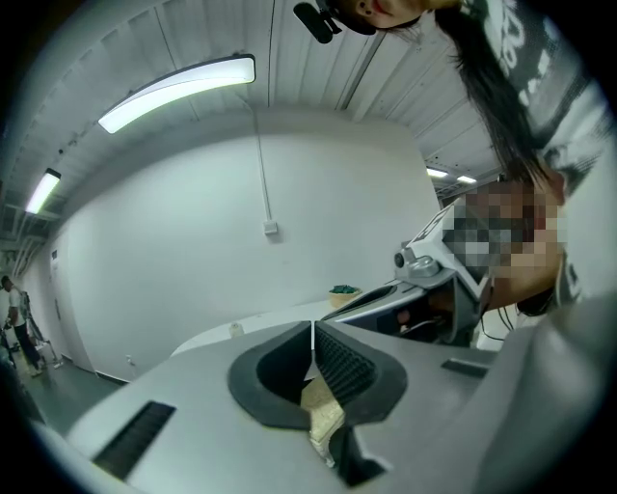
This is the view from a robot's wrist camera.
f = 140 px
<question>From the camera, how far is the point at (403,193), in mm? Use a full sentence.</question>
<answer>The camera depth at the point at (403,193) is 1313 mm.</answer>
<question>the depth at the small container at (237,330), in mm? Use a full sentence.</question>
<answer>The z-distance from the camera to the small container at (237,330) is 599 mm.</answer>
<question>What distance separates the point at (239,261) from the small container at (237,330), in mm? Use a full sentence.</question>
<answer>The distance of the point at (239,261) from the small container at (237,330) is about 490 mm.</answer>
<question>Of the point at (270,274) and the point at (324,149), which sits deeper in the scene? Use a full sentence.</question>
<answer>In this photo, of the point at (270,274) and the point at (324,149), the more distant one is the point at (324,149).</answer>
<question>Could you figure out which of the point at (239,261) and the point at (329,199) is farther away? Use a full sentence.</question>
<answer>Of the point at (239,261) and the point at (329,199), the one with the larger depth is the point at (329,199).</answer>
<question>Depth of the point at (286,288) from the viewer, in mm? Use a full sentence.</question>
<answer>Relative to the camera, the point at (286,288) sits at a depth of 1007 mm.</answer>
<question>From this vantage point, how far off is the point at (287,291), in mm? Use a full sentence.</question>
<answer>The camera is separated from the point at (287,291) by 1006 mm.</answer>
